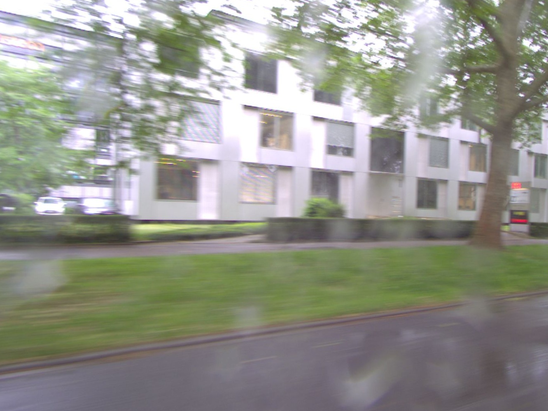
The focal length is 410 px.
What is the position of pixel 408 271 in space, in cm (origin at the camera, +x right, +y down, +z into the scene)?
(295, 139, 864)

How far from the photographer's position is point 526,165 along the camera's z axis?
38.8 metres

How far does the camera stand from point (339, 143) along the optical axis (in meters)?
31.0

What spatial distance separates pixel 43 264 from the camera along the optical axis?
25.2 ft

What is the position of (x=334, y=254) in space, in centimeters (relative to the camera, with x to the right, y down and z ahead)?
(153, 118, 1007)

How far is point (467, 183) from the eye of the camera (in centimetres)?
3789

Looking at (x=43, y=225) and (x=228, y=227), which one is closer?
(x=43, y=225)

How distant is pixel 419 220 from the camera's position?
18.7 metres

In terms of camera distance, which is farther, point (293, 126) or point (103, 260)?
point (293, 126)

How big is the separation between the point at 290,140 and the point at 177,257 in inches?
749

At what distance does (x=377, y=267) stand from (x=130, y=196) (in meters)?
19.4

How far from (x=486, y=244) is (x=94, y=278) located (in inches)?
455

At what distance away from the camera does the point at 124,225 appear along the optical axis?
43.3ft

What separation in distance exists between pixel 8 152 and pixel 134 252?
28400mm

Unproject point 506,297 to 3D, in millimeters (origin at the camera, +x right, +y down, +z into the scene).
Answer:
(4166, 1585, 6874)

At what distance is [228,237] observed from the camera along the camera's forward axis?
13.9m

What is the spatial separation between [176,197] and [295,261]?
51.3 ft

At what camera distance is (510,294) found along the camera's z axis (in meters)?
7.63

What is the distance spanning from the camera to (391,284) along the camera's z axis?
24.5ft

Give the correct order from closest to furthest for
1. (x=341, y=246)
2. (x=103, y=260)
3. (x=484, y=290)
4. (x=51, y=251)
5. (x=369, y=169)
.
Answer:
(x=484, y=290) → (x=103, y=260) → (x=51, y=251) → (x=341, y=246) → (x=369, y=169)

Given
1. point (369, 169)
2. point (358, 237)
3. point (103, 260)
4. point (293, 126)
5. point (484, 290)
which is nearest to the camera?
point (484, 290)

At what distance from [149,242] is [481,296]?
872 cm
